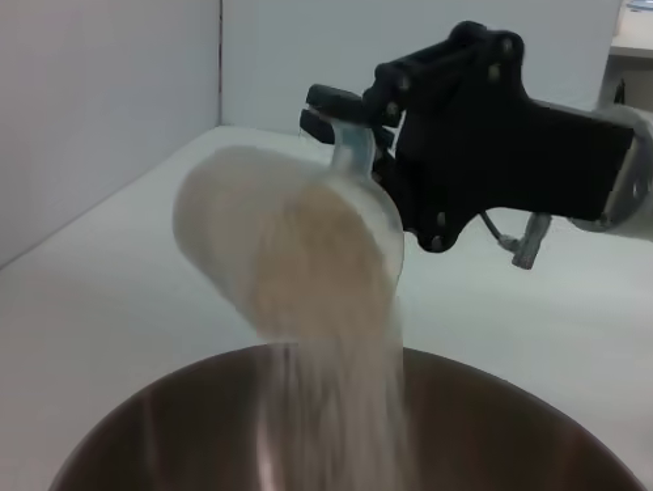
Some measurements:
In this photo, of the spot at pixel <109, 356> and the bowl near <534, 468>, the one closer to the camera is the bowl near <534, 468>.
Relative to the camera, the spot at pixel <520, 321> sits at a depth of 56.9 centimeters.
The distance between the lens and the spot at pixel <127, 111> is 70.2 centimeters.
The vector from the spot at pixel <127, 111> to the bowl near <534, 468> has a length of 49.5 centimeters.
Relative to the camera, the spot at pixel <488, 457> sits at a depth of 35.4 centimeters.
